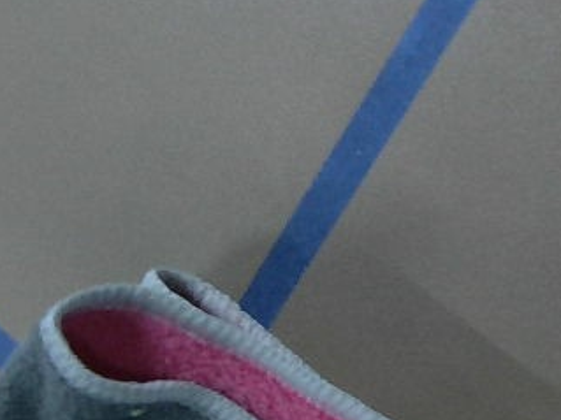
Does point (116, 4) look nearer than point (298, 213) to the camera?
No

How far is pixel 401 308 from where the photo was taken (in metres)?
0.176

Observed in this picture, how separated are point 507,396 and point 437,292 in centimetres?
2.7

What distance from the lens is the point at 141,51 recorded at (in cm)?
21.2

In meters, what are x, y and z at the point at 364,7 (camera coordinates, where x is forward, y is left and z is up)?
(0.184, -0.019, 0.045)

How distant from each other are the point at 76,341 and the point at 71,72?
0.078 metres

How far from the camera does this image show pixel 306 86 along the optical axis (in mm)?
189

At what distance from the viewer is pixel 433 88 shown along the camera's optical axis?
175mm

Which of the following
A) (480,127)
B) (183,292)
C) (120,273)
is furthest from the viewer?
(120,273)

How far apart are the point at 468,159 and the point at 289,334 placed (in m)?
0.058

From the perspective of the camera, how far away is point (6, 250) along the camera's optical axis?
23.0 centimetres

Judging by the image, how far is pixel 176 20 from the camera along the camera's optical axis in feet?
0.680

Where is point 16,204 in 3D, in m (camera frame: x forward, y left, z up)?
(0.229, 0.070, 0.001)

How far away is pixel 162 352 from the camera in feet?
0.580

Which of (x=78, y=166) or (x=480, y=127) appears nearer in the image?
(x=480, y=127)

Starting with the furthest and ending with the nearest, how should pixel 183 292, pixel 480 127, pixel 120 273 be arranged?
pixel 120 273 > pixel 183 292 > pixel 480 127

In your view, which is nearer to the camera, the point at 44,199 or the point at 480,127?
the point at 480,127

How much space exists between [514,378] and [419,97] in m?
0.064

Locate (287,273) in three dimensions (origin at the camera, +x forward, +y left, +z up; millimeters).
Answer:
(189, -2, -15)

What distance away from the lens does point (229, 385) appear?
17.3cm

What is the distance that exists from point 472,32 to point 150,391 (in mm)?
103

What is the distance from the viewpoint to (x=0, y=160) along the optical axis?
9.13 inches

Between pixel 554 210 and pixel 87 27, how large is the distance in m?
0.129
